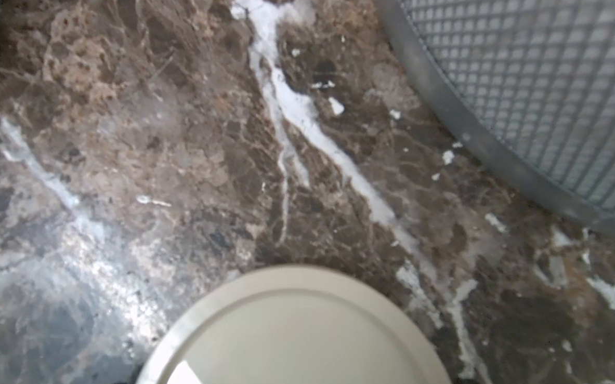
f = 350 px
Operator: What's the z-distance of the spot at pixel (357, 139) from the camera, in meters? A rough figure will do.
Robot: 0.11 meters
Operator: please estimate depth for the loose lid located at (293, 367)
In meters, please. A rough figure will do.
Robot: 0.08 meters
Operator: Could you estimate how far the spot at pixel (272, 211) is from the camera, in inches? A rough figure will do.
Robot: 4 inches
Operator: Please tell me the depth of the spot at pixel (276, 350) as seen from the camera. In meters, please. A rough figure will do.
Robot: 0.09 meters
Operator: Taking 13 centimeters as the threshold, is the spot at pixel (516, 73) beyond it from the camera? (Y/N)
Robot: N
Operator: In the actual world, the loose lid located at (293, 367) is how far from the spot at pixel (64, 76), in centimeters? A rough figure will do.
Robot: 11 centimeters
